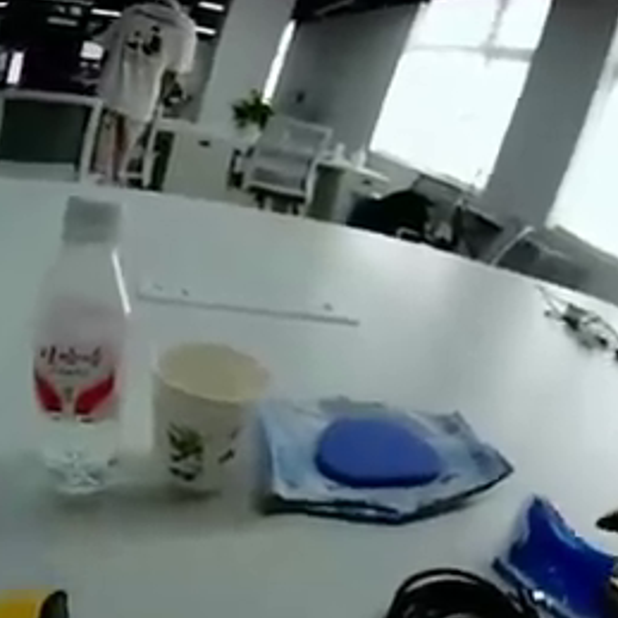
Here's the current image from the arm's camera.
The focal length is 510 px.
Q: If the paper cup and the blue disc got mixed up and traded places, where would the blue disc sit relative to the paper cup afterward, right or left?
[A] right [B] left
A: B
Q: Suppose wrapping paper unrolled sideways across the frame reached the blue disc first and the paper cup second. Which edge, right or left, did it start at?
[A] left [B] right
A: B
